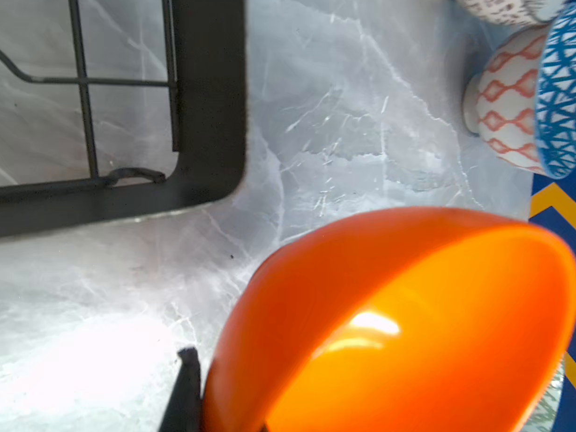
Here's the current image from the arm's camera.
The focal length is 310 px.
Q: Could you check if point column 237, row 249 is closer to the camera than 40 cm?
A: Yes.
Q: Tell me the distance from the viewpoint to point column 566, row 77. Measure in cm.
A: ~31.9 cm.
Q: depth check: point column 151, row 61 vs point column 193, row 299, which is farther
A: Point column 193, row 299.
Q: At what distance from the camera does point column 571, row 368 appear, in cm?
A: ~50.2 cm.
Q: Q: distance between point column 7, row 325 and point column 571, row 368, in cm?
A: ~60.9 cm.
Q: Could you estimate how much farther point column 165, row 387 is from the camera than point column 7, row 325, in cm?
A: ~5.3 cm.
